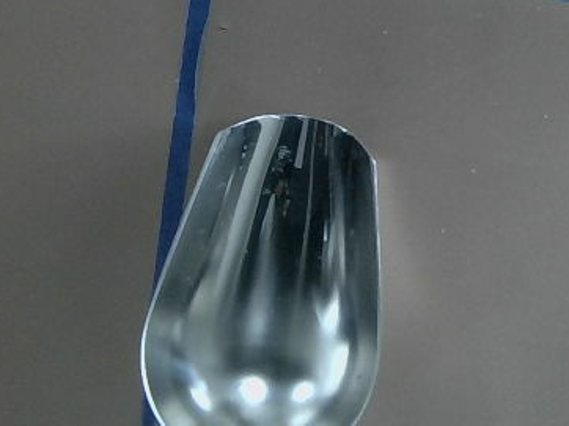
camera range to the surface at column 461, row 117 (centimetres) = 32.3
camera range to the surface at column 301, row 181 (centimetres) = 31.9
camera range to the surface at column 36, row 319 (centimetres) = 36.4
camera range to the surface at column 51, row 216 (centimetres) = 35.6
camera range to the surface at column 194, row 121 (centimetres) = 34.1
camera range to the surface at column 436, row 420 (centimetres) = 34.5
